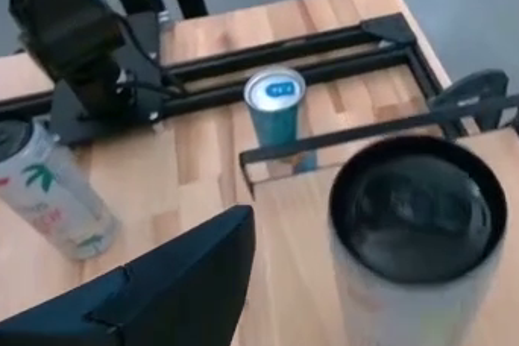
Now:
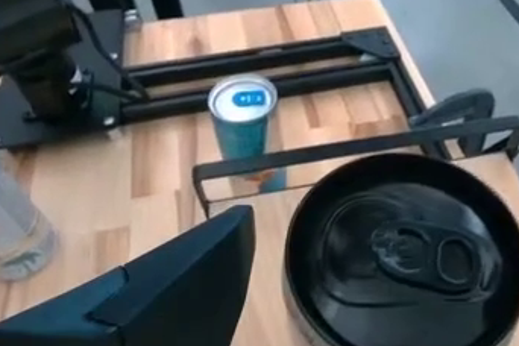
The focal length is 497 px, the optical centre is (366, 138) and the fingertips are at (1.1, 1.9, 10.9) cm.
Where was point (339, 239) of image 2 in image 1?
[367, 203]
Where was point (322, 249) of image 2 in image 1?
[355, 212]
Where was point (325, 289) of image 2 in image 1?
[362, 237]
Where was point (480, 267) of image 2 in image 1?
[476, 221]
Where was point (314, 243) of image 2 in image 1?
[352, 206]
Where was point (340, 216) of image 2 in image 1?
[367, 186]
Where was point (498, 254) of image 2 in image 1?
[488, 209]
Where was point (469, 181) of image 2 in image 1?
[469, 156]
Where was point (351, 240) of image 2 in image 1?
[376, 205]
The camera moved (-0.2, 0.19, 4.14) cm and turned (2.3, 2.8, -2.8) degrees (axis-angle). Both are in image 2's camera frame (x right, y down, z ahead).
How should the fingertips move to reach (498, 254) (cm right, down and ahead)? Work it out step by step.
Same point in image 1: (488, 209)
Lens distortion: small
With the camera's turn undone = (488, 209) rotated by (-2.3, -2.8, 2.8) degrees = (459, 234)
Shift in x = 459 - 498 = -39 px
Pixels from centre = 459 - 366 = 93 px
Depth = (focal length * move right - pixels from centre * move ahead) / shift = (497 * (-0.2) - 93 * 4.14) / (-39) = (-99.4 - 385.02) / (-39) = -484.42 / (-39) = 12.4 cm
Right of the camera = (x - centre x) * depth / focal length = (498 - 366) * 12.4 / 497 = 3.3 cm
Down from the camera = (y - centre y) * depth / focal length = (254 - 138) * 12.4 / 497 = 2.9 cm
From the fingertips = (right, down, depth) - fingertips = (3.3, 2.9, 12.4) - (1.1, 1.9, 10.9) = (2.2, 1.0, 1.5) cm
Between the fingers? maybe
